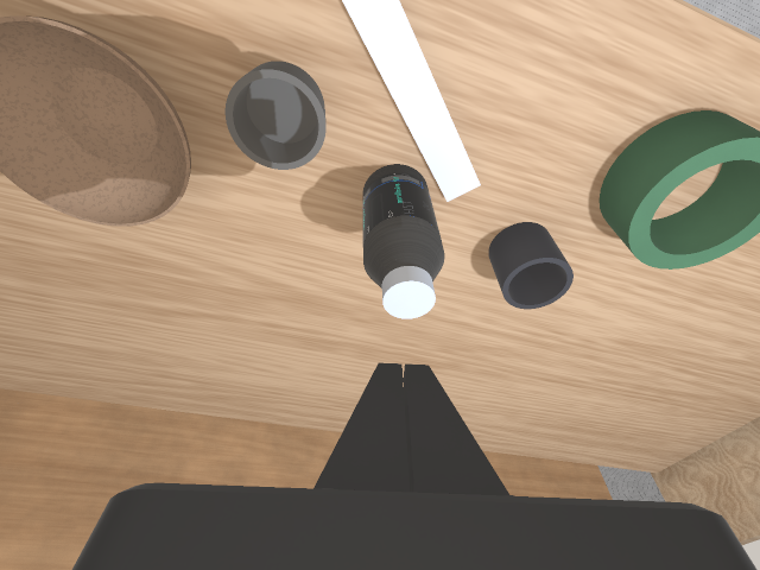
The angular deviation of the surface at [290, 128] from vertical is 90 degrees.
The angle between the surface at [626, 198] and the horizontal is 90 degrees.
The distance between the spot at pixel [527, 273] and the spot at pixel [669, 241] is 0.11 meters.
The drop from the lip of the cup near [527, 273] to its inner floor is 0.05 meters.
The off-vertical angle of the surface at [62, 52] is 54 degrees.
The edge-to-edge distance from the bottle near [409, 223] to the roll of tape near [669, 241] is 0.14 meters.
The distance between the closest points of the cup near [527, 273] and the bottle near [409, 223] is 0.07 meters.
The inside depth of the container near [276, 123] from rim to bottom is 0.03 meters.
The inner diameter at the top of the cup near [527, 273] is 0.05 meters.
